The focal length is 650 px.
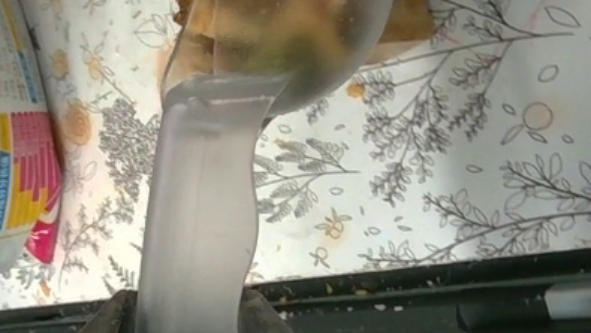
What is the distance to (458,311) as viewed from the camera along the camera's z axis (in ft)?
0.84

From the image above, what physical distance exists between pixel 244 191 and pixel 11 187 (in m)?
0.28

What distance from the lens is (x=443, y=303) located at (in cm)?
26.0

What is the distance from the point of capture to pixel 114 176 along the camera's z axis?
0.39 meters

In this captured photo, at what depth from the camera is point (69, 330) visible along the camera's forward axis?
45.7cm

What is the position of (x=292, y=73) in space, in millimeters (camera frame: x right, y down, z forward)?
(-1, -19, 136)

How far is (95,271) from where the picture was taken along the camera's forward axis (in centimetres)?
41.9

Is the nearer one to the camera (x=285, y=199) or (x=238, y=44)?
(x=238, y=44)

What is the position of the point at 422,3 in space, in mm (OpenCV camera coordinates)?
(43, -56, 241)

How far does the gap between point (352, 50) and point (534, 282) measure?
0.446ft

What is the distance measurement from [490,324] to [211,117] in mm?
162

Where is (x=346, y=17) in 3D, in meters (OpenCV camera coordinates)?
(0.010, -0.030, 0.138)

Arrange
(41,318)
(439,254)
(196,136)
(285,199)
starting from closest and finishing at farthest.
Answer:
1. (196,136)
2. (439,254)
3. (285,199)
4. (41,318)

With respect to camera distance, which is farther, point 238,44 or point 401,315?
point 401,315

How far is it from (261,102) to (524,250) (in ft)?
0.46

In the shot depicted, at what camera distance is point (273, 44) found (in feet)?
0.44

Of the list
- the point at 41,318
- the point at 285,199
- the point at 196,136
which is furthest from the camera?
the point at 41,318

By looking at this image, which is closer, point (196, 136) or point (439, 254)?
point (196, 136)

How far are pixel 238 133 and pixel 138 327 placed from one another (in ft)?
0.14

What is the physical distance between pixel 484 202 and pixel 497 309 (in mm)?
40

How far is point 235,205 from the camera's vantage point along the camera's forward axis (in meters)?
0.13

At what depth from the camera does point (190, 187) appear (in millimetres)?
127

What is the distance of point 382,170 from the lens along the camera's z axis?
26.8 centimetres
